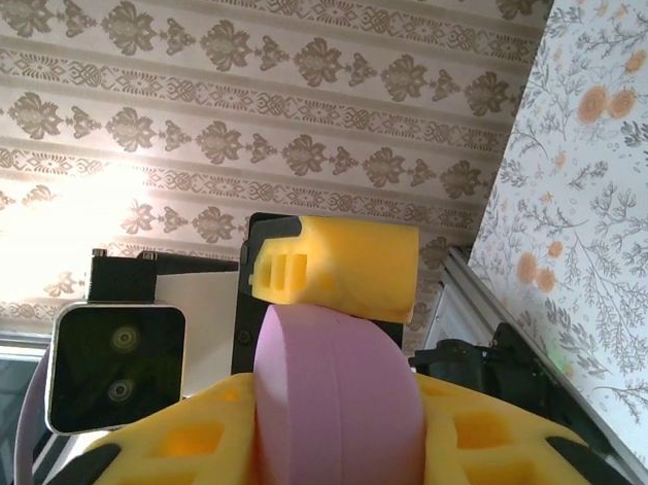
- What's the as-the-crow-flies distance from the case at column 334, row 406 to point column 324, row 405? Measure in centimeters.
- About 0.2 centimetres.
- How far does the camera sit from the case at column 334, row 406? Measure in centimeters.
- About 6.7 centimetres.
- Need depth of point column 324, row 405 from the camera. Measure in centimeters.
- About 6.6 centimetres.
- Which is nearer in depth, point column 531, row 127 or point column 574, row 236?
- Point column 574, row 236.
